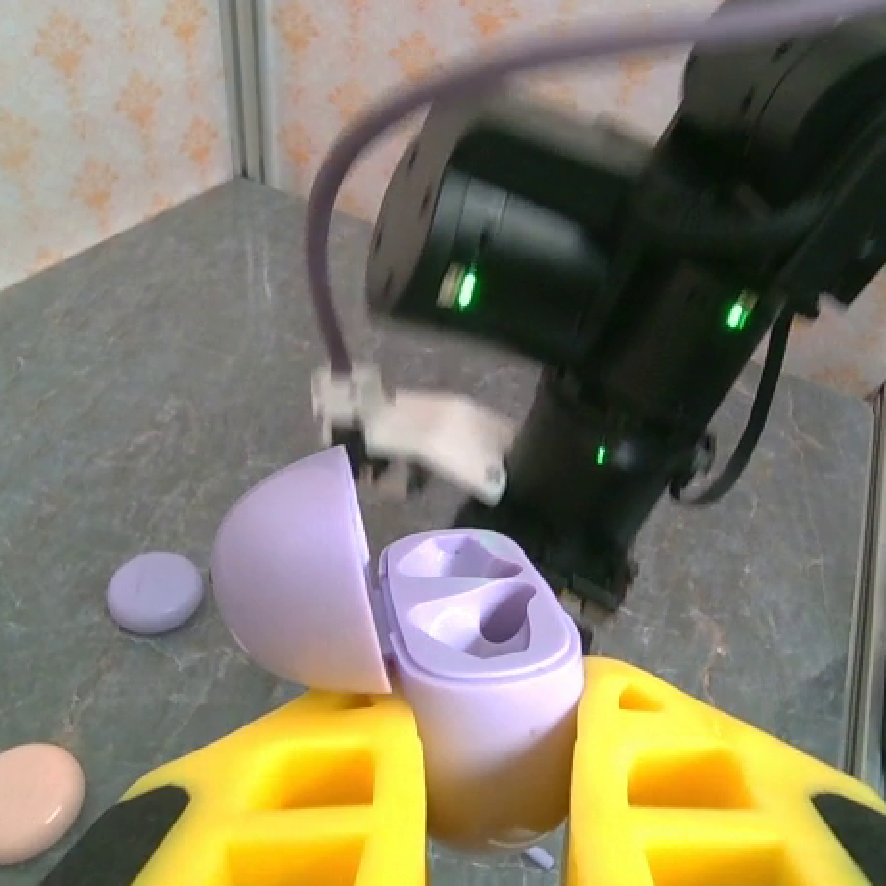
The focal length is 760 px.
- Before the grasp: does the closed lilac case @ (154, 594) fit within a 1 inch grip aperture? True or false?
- False.
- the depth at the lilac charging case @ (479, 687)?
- 2.9 inches.
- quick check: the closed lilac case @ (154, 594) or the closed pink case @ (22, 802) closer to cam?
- The closed pink case.
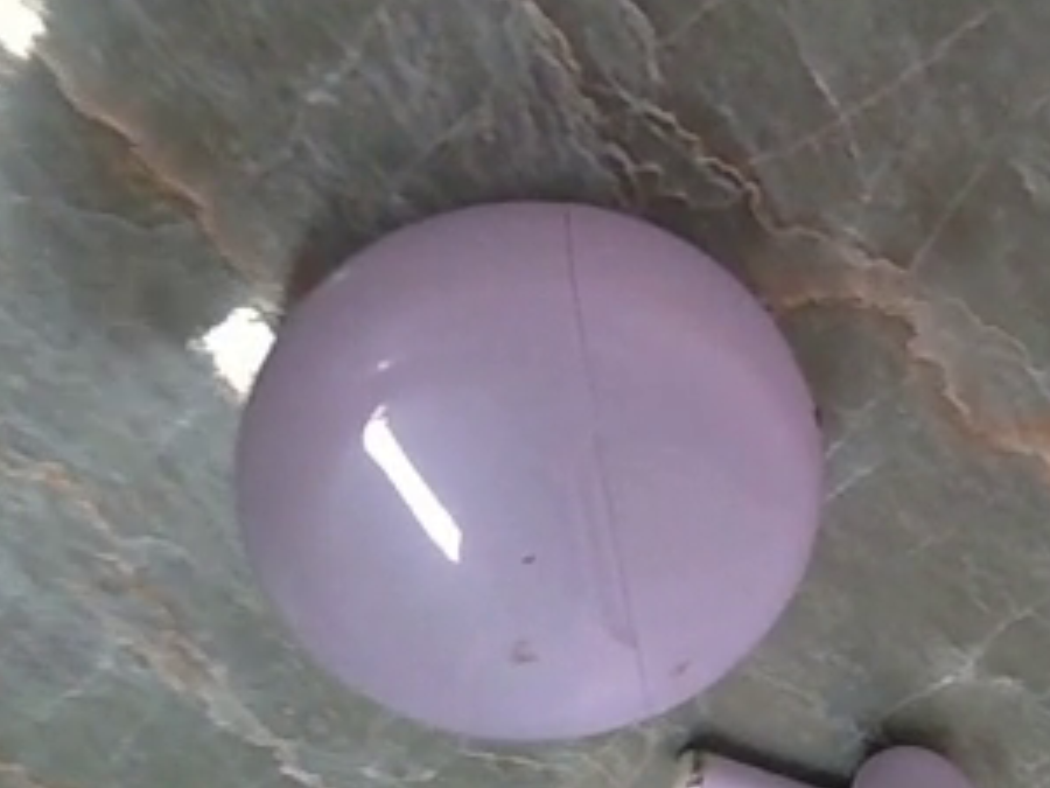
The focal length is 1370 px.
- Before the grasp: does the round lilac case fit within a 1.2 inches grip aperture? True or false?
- False.
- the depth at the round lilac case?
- 4.1 inches.
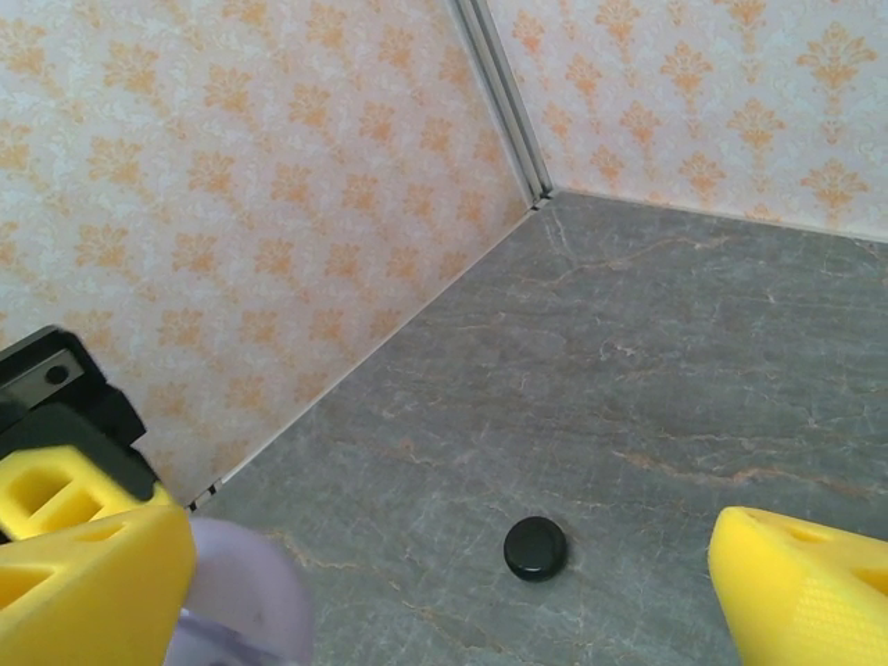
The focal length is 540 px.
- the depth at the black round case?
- 16.1 inches.
